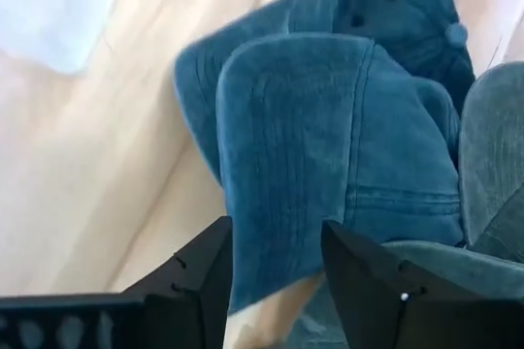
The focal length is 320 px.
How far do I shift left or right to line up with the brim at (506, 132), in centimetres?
Right 15.8 centimetres.
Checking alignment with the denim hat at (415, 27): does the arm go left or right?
Right.
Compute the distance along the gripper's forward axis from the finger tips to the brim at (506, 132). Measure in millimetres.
~110 millimetres.
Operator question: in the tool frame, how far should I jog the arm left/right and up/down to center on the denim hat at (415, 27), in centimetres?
Right 10.8 centimetres, then up 8.1 centimetres.
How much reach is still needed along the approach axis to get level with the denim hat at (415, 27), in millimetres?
~154 millimetres.
